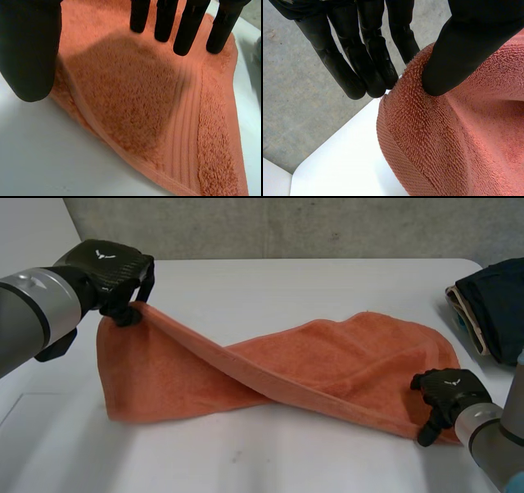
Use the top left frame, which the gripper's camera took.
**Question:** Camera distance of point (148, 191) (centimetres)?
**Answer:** 13.3 cm

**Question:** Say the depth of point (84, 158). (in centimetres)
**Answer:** 13.2 cm

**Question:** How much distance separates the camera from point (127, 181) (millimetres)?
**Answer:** 133 mm

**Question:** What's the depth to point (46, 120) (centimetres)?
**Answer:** 13.6 cm

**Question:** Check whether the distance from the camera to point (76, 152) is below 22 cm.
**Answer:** yep

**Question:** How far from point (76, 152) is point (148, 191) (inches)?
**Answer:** 2.3 in

